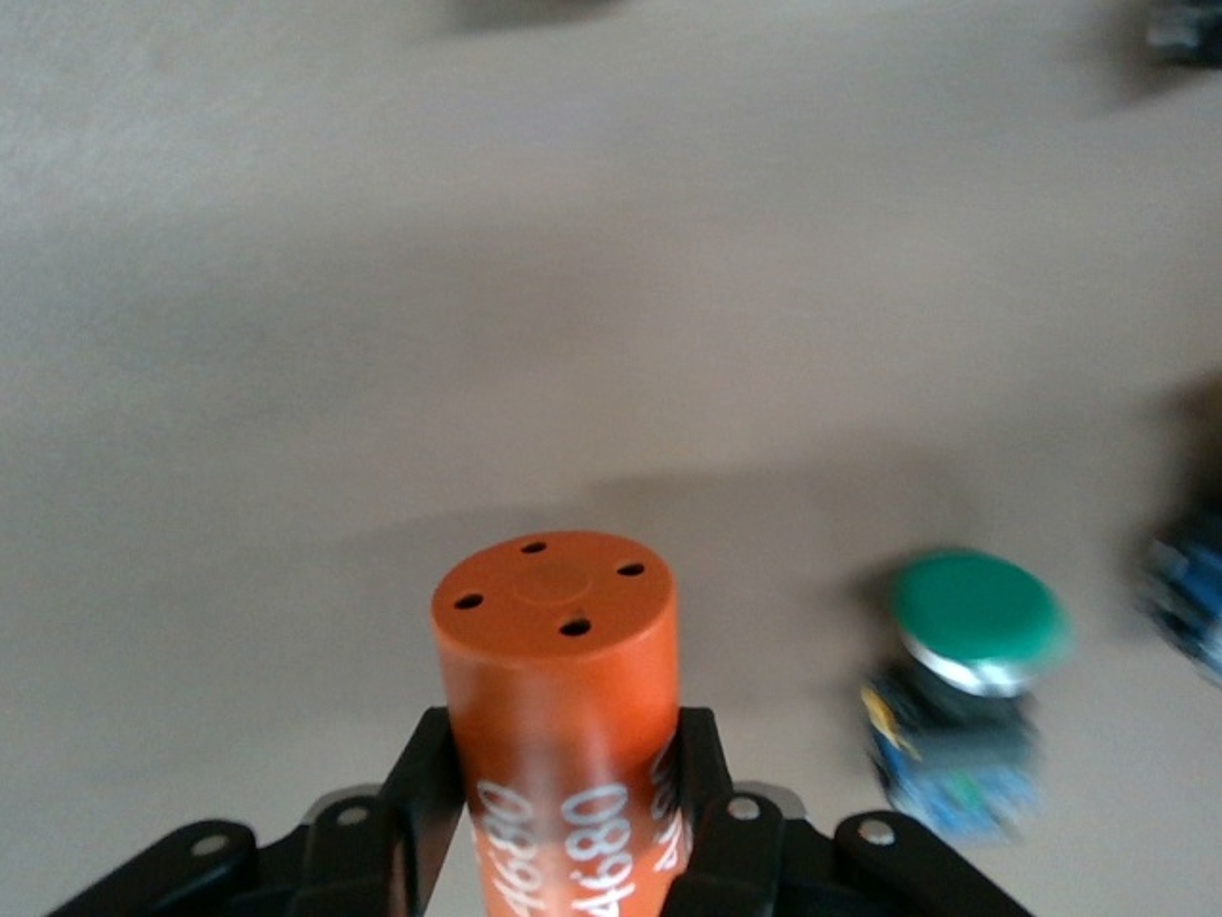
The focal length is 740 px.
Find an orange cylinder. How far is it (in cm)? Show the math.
Pixel: (554, 621)
Edges: (456, 730), (677, 720)
Apparent span = √((677 − 456)² + (730 − 720)²) = 221 px
Real span ≈ 4.1 cm
Depth = focal length × real span / apparent span = 740 × 4.1 / 221 = 13.7 cm
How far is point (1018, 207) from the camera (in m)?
0.157
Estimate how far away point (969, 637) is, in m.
0.173
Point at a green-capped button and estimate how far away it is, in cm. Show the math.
Pixel: (969, 606)
Edges: (894, 605), (1062, 611)
Apparent span = √((1062 − 894)² + (611 − 605)²) = 168 px
Real span ≈ 3.9 cm
Depth = focal length × real span / apparent span = 740 × 3.9 / 168 = 17.2 cm
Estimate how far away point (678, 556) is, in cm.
19.3
